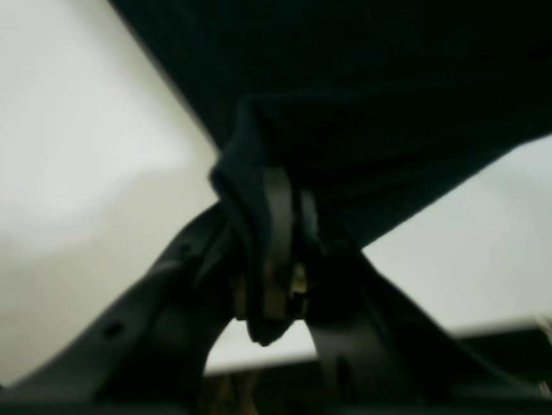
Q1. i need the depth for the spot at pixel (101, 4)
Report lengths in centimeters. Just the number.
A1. 19.4

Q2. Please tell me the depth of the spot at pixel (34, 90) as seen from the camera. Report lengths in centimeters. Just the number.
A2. 22.6

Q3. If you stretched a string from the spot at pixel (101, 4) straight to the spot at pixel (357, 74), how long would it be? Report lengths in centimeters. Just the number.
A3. 15.0

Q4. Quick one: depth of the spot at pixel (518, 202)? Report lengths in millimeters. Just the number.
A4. 151

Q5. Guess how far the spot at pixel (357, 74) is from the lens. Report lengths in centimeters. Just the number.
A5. 15.2

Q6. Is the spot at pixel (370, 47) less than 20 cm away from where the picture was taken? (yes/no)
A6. yes

